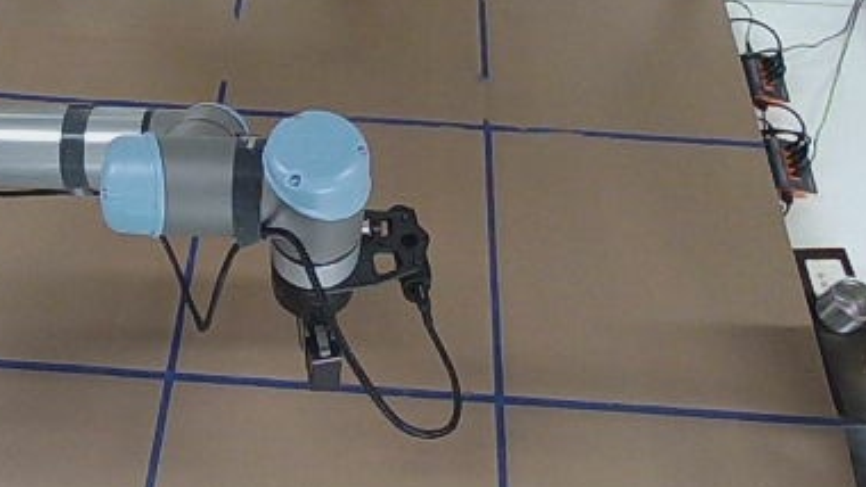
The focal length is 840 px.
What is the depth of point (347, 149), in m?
0.589
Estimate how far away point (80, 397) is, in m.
1.010
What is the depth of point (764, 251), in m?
1.122
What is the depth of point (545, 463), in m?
0.963
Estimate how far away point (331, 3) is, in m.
1.385
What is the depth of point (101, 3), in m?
1.385
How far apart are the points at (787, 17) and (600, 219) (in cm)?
66.3
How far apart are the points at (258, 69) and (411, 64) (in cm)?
23.7
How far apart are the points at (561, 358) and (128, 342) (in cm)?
53.7
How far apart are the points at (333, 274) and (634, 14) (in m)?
0.914
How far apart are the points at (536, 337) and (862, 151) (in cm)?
69.7
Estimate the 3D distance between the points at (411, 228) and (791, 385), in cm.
60.4
